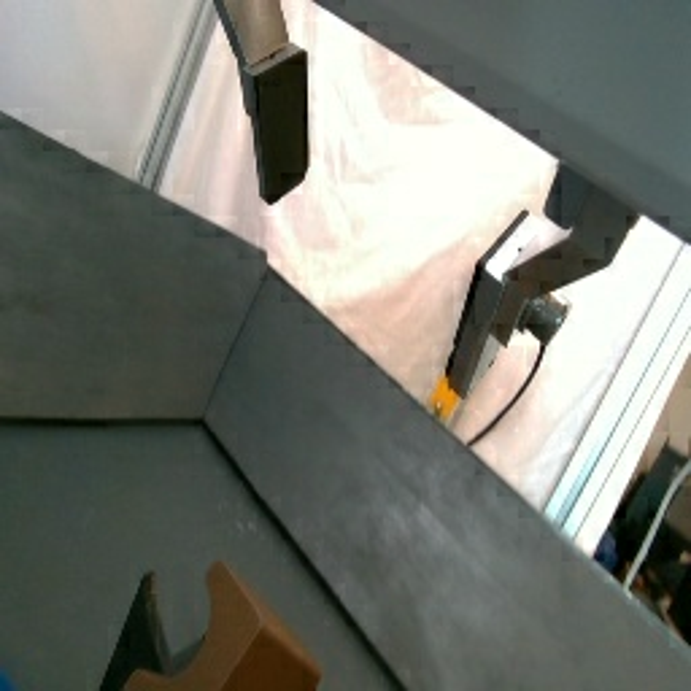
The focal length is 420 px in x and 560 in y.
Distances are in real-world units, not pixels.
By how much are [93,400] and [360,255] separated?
0.413 m

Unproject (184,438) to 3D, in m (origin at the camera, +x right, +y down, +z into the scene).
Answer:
(-0.175, 0.078, 0.485)

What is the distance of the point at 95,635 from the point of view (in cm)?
26.6

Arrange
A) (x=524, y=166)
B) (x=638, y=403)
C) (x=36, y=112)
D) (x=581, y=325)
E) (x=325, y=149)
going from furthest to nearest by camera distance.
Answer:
(x=36, y=112), (x=325, y=149), (x=524, y=166), (x=581, y=325), (x=638, y=403)

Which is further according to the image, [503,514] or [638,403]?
[638,403]

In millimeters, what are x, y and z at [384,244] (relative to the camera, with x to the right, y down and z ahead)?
(74, -123, 663)

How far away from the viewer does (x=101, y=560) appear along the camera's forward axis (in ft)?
1.010

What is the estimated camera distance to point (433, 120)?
675 mm

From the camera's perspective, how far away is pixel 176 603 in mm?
317

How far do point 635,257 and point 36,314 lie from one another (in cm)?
65.8

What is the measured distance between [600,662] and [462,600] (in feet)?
0.408

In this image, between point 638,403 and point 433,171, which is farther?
point 433,171

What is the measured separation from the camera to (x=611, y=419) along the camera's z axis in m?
0.496

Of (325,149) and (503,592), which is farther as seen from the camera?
(325,149)

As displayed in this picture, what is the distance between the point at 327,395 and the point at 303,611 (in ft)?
0.667

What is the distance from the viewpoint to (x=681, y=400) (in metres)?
3.383

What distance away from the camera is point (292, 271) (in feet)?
2.392

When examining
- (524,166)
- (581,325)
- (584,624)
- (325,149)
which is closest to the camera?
(584,624)

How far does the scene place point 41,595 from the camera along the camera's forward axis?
26.5cm

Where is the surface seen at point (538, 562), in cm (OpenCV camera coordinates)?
(20.5, 16.4, 42.7)

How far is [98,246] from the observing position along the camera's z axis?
0.432 meters

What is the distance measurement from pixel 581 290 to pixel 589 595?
0.281 meters

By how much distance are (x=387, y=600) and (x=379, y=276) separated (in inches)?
14.30
